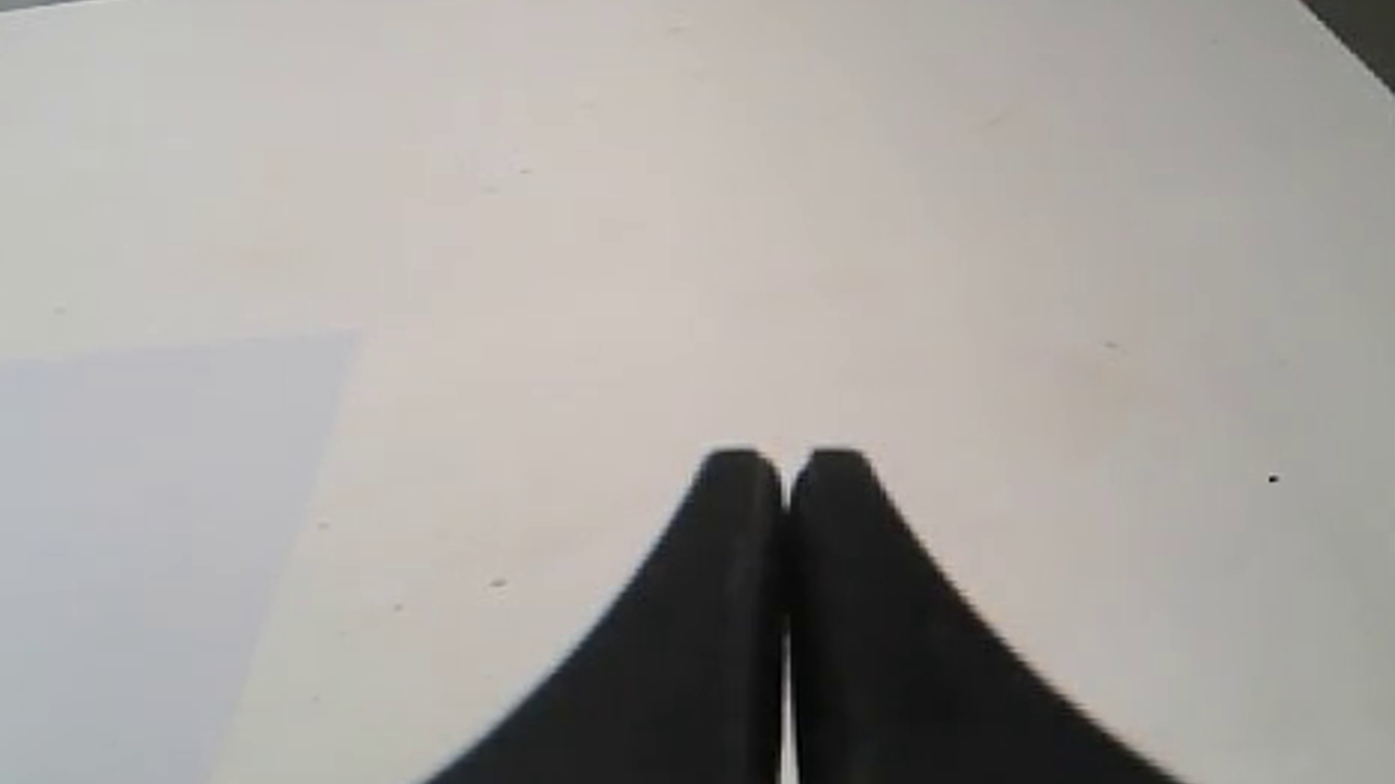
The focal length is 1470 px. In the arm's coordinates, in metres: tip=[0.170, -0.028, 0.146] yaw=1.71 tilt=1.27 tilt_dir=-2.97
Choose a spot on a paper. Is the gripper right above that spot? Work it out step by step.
Paper: at (22, 653)
Where the gripper would land: below the image
Offset right in the image ~ -0.185 m
Offset up in the image ~ 0.138 m
Image right, in the arm's axes = (cos(yaw), sin(yaw)) = (cos(1.71), sin(1.71)) = (-0.139, 0.990)
Image up, in the arm's axes = (-sin(yaw), cos(yaw)) = (-0.990, -0.139)
Move = offset right * image right + offset up * image up = -0.185 * (-0.139, 0.990) + 0.138 * (-0.990, -0.139) = (-0.111, -0.202) m
Goal = tip + move = (0.170, -0.028) + (-0.111, -0.202) = (0.059, -0.230) m
Distance to move = sqrt((-0.111)**2 + (-0.202)**2) = 0.230 m
Lined up (within 0.02 m)? 0.230 >= 0.02, so no
